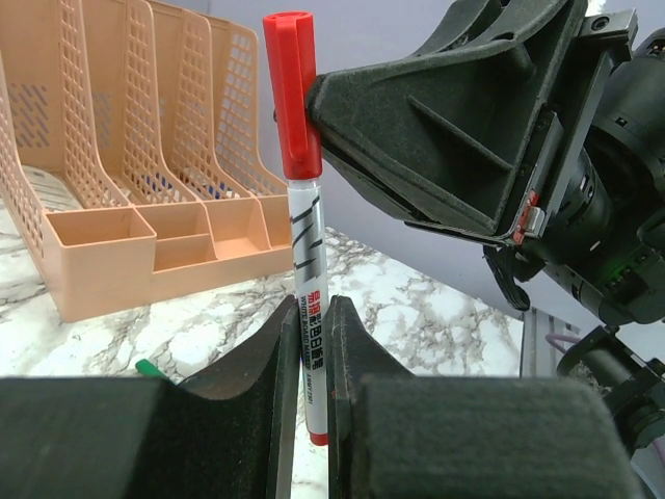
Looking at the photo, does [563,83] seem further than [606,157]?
No

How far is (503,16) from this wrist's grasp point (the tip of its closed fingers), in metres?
0.128

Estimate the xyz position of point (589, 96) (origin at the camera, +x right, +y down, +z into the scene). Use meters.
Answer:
(0.096, -0.060, 0.152)

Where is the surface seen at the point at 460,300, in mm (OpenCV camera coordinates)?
(203, 75, 663)

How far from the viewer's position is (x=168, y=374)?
14.81 inches

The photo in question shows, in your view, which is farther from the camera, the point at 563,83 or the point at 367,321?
the point at 367,321

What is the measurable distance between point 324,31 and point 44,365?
624 mm

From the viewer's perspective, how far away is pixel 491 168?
143 mm

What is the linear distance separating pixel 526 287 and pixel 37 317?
0.680m

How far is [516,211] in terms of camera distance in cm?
14.3

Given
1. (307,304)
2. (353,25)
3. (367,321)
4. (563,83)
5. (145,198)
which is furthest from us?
(353,25)

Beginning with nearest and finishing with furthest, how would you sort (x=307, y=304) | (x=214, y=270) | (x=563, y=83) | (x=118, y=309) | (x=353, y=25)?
(x=307, y=304)
(x=563, y=83)
(x=118, y=309)
(x=214, y=270)
(x=353, y=25)

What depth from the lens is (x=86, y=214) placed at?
0.409 meters

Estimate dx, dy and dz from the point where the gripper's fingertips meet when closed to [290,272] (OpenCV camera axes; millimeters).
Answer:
(-59, 7, 436)

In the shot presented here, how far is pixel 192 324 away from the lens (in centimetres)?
44.0

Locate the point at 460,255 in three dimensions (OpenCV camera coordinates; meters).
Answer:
(0.214, 0.000, 0.701)

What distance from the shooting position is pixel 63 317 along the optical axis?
390 mm

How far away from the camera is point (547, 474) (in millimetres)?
30

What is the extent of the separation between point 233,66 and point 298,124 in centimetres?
65.4

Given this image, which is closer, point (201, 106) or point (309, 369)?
point (309, 369)

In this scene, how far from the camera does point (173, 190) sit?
538 millimetres

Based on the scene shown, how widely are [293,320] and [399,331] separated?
444 mm

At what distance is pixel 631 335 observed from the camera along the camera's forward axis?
352 mm

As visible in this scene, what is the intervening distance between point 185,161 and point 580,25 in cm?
62.5

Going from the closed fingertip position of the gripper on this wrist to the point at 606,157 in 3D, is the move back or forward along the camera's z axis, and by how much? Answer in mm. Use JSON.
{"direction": "forward", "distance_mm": 61}

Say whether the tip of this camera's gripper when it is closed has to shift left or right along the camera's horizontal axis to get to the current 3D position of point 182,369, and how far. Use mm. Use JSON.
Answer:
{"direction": "left", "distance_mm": 140}

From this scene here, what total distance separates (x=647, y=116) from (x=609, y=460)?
226 mm
